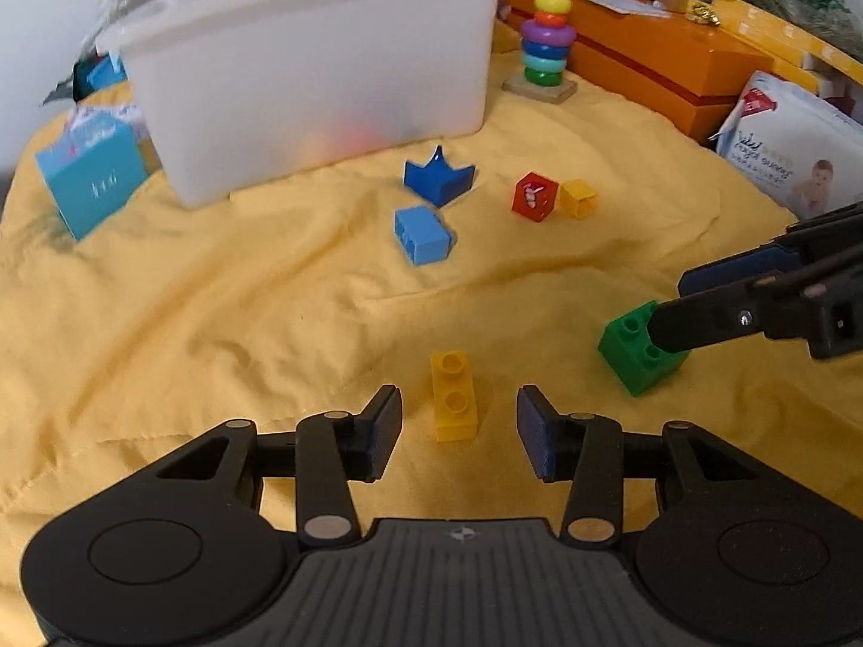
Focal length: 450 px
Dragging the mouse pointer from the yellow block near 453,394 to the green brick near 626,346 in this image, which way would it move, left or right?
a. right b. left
a

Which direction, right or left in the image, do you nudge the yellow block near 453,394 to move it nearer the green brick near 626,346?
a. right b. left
a

